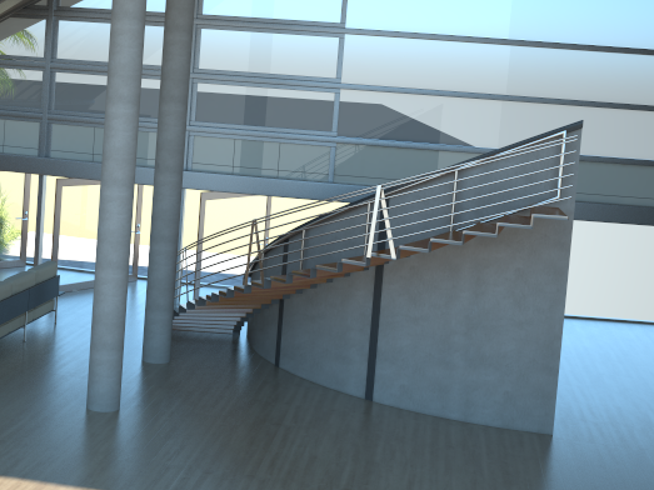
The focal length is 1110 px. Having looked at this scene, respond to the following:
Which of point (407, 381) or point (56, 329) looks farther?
point (56, 329)

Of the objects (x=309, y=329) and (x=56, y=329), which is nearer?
(x=309, y=329)

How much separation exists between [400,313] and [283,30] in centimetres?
633

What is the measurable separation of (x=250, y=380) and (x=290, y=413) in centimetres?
137

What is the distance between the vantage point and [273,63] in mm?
18062

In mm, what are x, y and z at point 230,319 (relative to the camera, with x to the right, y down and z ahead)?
(-1382, 1063, 15936)

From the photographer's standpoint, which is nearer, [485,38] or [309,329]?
[309,329]

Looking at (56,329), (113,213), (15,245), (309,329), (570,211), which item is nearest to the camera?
(113,213)

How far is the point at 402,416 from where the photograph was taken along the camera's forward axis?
13391 millimetres

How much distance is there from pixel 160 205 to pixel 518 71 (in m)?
6.83

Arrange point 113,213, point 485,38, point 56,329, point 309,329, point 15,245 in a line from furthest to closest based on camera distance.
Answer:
1. point 15,245
2. point 485,38
3. point 56,329
4. point 309,329
5. point 113,213

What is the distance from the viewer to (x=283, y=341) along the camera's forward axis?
49.3 ft

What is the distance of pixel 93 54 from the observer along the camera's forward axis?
1840cm

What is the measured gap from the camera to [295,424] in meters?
12.7

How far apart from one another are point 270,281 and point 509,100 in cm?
667

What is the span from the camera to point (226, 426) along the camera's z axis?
12.3 meters

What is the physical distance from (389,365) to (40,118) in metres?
8.32

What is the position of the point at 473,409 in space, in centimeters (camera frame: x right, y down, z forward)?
(170, 191, 1338)

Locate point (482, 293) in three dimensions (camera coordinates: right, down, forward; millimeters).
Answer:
(1791, 550, 13196)

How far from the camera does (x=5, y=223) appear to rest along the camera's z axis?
20.3 m

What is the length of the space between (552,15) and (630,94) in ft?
5.93

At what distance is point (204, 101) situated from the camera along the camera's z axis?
18234 millimetres

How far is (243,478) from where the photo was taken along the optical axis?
35.5 ft
